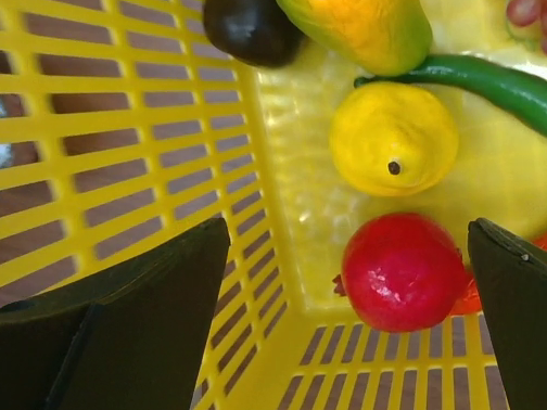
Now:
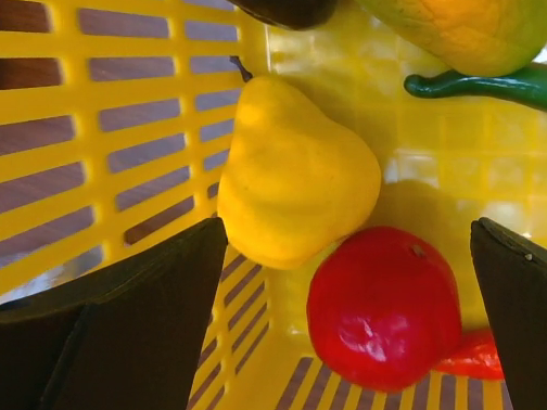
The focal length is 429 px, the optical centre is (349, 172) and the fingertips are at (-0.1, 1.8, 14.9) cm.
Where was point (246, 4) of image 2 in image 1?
[238, 54]
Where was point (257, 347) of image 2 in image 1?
[280, 319]
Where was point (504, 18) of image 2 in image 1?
[392, 42]
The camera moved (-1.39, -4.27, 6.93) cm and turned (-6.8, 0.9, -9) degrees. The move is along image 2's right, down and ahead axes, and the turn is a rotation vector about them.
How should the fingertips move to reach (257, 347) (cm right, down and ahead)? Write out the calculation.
In image 1: (280, 319)
Lens distortion: small
With the camera's turn undone = (280, 319) rotated by (6.8, -0.9, 9) degrees = (258, 252)
Shift in y = 252 - 347 = -95 px
Pixels from centre = 252 - 172 = 80 px
Depth = (focal length · move down - pixels from centre · move ahead) / shift = (429 · (-4.27) - 80 · 6.93) / (-95) = (-1831.83 - 554.4) / (-95) = -2386.23 / (-95) = 25.1 cm
Right of the camera = (x - centre x) · depth / focal length = (257 - 349) · 25.1 / 429 = -5.4 cm
Down from the camera = (y - centre y) · depth / focal length = (347 - 172) · 25.1 / 429 = 10.2 cm
Offset = (right, down, depth) - fingertips = (-5.4, 10.2, 25.1) - (-0.1, 1.8, 14.9) = (-5.3, 8.4, 10.2) cm
Between the fingers? no
